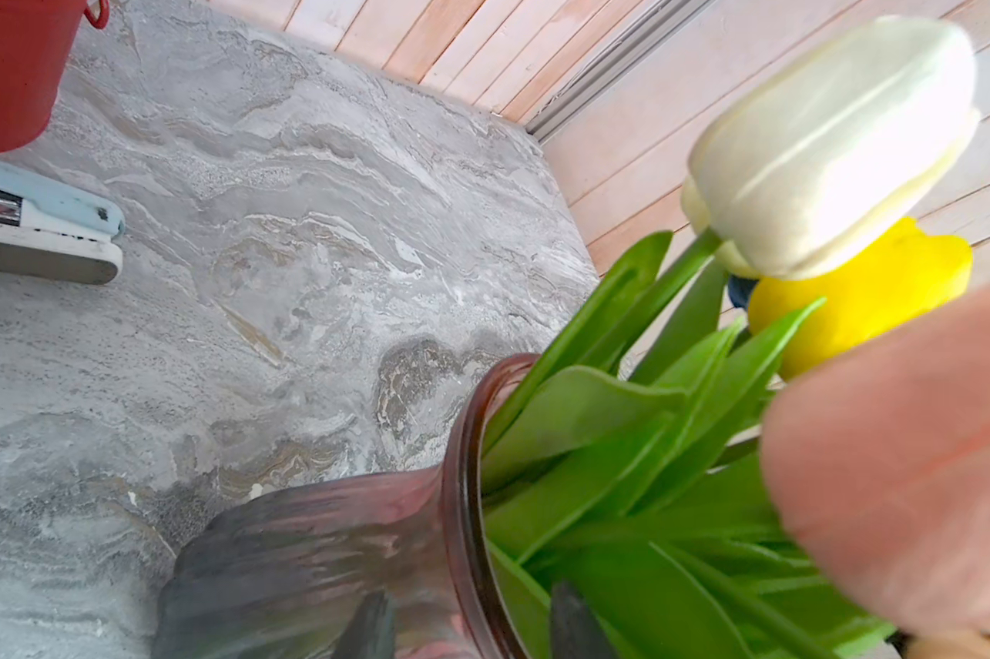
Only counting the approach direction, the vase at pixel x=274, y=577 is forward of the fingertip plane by 70 mm.
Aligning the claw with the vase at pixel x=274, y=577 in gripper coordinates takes 75 mm to the left and 83 mm down.
